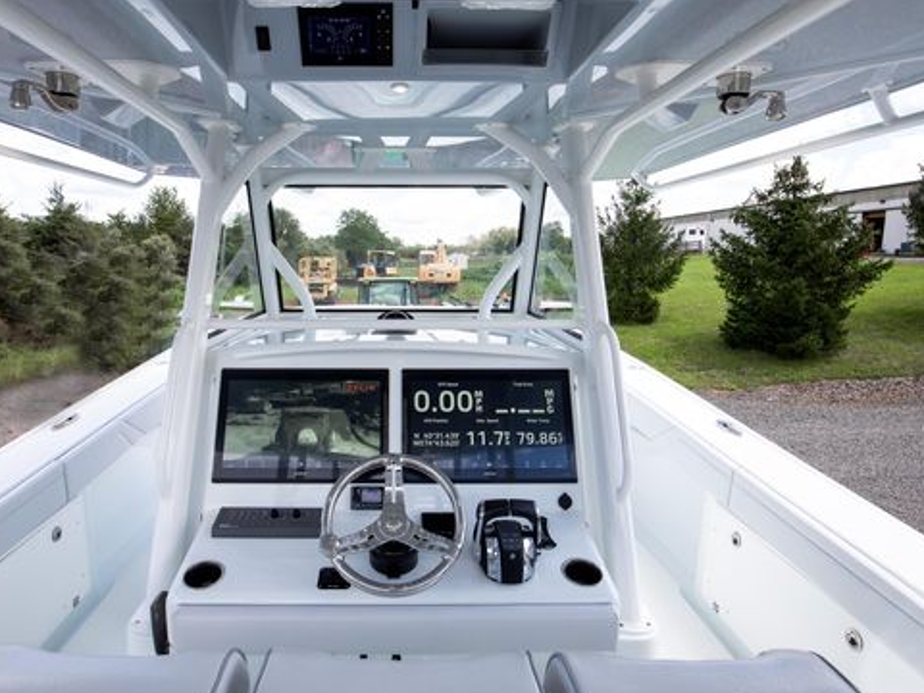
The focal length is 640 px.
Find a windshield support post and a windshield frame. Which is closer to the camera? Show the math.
Windshield support post: at (603, 391), depth ≈ 189.8 cm
Windshield frame: at (401, 181), depth ≈ 266.2 cm
Comparison: 189.8 < 266.2
Closer to the camera: windshield support post
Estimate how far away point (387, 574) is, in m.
1.60
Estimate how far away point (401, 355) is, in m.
2.03
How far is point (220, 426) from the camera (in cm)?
196.8
